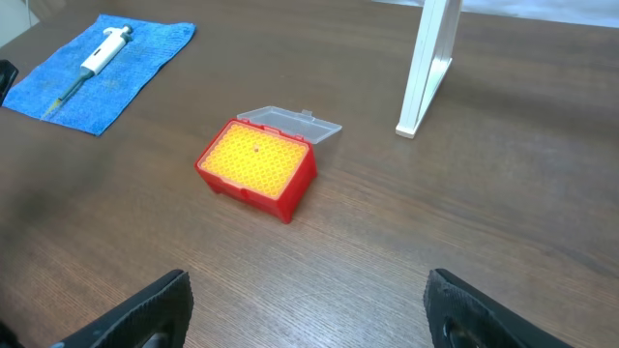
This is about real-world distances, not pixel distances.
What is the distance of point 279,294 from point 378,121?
26.9cm

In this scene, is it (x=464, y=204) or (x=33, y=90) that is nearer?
(x=464, y=204)

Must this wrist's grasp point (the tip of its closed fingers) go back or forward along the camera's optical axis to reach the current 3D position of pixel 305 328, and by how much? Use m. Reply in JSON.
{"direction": "forward", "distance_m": 0.217}

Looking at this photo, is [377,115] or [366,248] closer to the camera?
[366,248]

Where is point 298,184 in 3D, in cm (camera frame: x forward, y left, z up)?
(36.8, 1.1, -1.0)

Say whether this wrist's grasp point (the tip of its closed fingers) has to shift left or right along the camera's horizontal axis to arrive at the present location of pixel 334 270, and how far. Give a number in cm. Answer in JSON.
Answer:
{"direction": "right", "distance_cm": 2.9}

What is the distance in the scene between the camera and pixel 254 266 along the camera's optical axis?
0.36 m

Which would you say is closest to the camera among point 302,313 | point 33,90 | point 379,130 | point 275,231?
point 302,313

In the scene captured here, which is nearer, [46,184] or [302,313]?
[302,313]

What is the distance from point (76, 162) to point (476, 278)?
0.58 m

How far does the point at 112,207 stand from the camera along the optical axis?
438 mm

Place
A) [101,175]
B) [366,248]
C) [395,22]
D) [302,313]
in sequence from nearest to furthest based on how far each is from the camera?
[302,313] → [366,248] → [101,175] → [395,22]

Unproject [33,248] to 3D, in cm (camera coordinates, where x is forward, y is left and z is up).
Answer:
(42.0, 36.6, -9.8)

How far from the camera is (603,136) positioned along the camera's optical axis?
0.39 metres

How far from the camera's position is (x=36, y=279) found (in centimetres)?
39.3

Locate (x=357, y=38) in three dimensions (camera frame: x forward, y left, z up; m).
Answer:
(0.567, -0.090, 0.248)

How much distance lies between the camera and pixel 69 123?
55.4 cm

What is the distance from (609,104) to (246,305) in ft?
1.70

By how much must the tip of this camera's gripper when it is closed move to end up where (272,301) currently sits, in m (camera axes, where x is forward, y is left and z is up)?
(0.236, 0.038, -0.103)

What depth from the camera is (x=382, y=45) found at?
0.55 m

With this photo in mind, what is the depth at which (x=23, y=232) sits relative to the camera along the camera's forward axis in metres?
0.44

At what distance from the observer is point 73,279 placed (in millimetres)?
385

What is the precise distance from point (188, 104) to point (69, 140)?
210mm

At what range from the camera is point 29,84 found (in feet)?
2.10

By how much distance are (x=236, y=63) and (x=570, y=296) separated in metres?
0.57

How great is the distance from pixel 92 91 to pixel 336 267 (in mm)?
568

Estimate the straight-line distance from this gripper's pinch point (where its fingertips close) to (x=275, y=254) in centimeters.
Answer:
27.4
